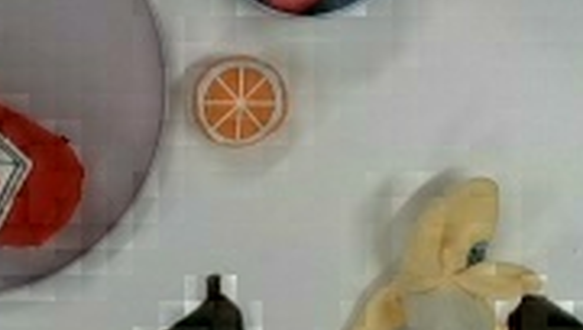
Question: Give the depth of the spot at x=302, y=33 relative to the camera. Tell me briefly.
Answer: 603 mm.

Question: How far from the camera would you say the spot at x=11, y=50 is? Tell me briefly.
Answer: The depth is 571 mm.

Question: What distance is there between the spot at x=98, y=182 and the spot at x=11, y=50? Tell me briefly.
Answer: Looks like 93 mm.

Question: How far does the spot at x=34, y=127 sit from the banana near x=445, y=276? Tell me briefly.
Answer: 251 mm

